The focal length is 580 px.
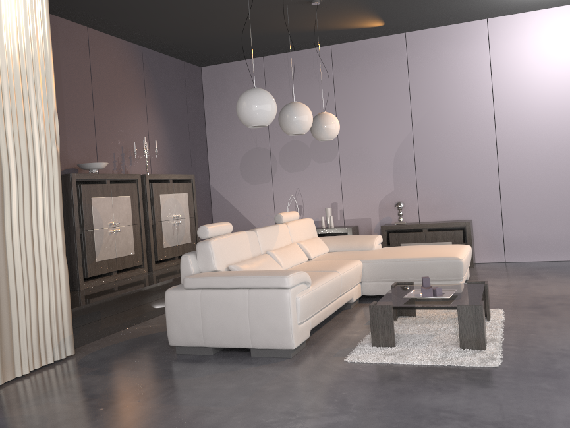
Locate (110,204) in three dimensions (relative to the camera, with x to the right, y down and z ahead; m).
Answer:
(-1.74, -0.09, 5.81)

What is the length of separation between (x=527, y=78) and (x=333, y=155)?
8.46 feet

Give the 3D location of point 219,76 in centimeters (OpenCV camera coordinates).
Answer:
(-95, -201, 845)

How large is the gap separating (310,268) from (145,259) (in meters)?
2.23

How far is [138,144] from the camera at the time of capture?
275 inches

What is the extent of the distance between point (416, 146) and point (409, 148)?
0.09 m

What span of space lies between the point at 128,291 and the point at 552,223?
4.95 m

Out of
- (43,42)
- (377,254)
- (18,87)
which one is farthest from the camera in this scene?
(377,254)

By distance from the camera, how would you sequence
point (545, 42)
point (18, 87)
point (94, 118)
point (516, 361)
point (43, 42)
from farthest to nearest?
point (545, 42)
point (94, 118)
point (43, 42)
point (18, 87)
point (516, 361)

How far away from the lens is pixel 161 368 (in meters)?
3.73

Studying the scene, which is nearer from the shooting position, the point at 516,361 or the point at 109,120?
the point at 516,361

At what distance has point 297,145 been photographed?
8.08 m

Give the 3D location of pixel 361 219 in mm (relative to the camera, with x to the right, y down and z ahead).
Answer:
(1021, 78, 7812)

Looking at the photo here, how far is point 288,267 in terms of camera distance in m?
5.03

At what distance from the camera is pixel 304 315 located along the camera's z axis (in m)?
3.86

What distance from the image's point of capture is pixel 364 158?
775cm

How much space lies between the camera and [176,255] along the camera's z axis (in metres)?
6.91

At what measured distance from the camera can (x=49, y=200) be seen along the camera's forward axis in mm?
4029

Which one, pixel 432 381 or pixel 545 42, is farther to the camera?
pixel 545 42

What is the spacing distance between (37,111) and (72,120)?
204cm

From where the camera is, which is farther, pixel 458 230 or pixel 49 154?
pixel 458 230

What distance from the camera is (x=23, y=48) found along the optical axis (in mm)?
3876

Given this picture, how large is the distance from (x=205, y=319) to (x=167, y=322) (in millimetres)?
307
